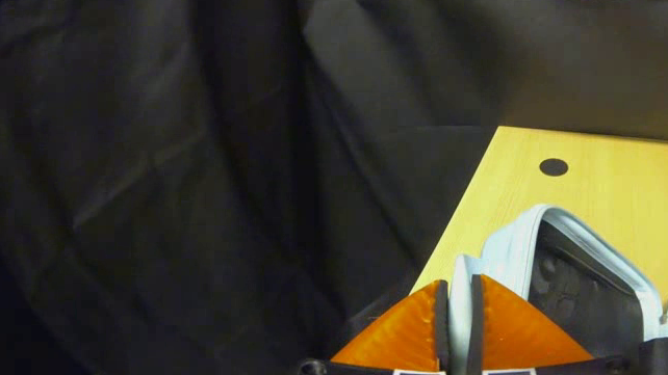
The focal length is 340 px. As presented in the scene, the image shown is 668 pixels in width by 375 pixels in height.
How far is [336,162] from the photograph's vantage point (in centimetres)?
77.5

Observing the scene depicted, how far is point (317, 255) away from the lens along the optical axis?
774mm

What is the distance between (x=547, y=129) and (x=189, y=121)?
67.9cm

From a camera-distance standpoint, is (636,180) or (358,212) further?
(358,212)

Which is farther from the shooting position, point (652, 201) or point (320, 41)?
point (320, 41)

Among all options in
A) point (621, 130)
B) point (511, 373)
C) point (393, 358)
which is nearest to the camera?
point (511, 373)

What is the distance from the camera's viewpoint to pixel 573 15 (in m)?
0.367

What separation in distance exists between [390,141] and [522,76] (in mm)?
346

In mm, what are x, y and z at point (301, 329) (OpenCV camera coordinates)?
(-109, 383, 742)

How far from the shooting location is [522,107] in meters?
0.568

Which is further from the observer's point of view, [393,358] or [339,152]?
[339,152]

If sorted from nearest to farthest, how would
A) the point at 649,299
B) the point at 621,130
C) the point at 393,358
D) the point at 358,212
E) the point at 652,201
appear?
the point at 393,358, the point at 649,299, the point at 652,201, the point at 621,130, the point at 358,212

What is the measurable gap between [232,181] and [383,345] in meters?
0.520

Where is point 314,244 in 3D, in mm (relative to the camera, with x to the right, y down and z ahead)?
(-50, 148, 765)

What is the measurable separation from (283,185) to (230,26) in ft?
1.151

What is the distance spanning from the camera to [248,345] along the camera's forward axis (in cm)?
62.1

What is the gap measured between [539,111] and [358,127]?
1.323ft

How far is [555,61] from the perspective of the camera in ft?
1.487

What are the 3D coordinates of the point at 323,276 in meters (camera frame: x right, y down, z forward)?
(-0.040, 0.244, 0.793)

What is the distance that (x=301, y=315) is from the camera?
74.3 cm

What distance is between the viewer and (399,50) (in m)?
0.625

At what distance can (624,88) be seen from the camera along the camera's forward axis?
15.71 inches

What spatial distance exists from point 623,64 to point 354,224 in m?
0.728
